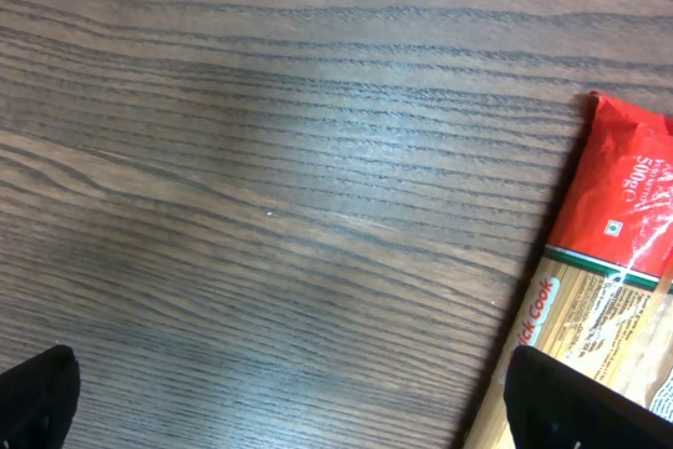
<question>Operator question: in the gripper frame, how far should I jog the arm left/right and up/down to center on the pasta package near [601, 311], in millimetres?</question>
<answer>right by 130 millimetres; down by 31 millimetres</answer>
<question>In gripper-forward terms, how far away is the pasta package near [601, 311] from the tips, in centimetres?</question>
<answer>~6.2 centimetres</answer>
